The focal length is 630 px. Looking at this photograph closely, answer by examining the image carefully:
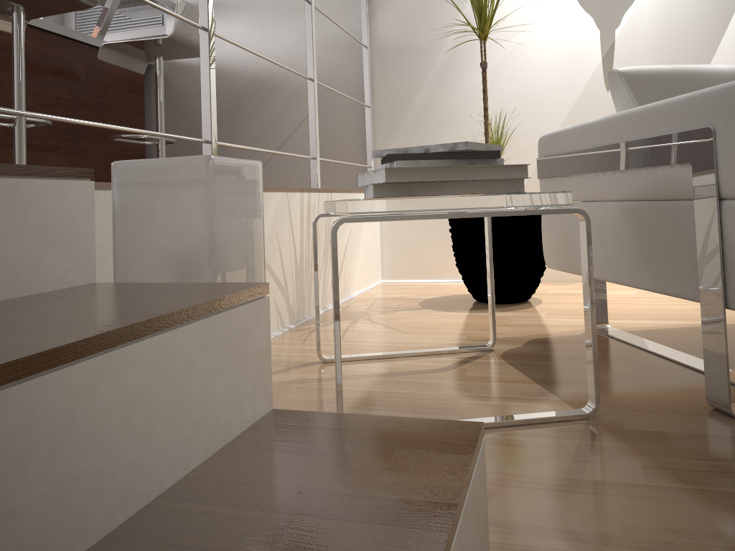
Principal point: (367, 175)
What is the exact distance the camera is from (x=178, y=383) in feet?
1.87

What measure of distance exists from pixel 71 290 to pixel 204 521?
38 cm

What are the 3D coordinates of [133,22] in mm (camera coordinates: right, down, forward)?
(-1380, -901, 3713)

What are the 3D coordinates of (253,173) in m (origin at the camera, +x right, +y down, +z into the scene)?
(-0.21, 0.00, 1.13)

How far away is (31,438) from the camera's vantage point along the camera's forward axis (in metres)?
0.41

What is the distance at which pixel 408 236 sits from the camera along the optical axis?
306 centimetres

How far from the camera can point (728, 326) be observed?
1.79 metres

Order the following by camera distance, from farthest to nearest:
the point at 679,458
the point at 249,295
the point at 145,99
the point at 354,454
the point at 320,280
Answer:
the point at 145,99 > the point at 320,280 > the point at 679,458 > the point at 249,295 > the point at 354,454

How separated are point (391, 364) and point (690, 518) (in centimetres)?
83

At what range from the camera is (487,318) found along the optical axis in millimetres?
2057

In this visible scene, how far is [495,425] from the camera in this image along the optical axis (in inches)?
42.3

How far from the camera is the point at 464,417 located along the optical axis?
3.72 feet

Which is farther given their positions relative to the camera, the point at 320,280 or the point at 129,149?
the point at 129,149

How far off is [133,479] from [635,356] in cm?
132

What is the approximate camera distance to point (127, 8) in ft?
11.1

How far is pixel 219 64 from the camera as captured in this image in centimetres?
338

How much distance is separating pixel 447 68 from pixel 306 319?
4.82 feet

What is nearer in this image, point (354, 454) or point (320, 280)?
point (354, 454)

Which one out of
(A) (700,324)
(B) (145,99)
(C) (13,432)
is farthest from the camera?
(B) (145,99)

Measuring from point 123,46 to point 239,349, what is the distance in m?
2.43

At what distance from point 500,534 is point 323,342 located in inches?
43.0

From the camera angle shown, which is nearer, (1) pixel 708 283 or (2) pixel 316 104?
(1) pixel 708 283

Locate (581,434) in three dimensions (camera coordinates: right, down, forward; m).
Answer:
(0.35, 0.43, 1.03)
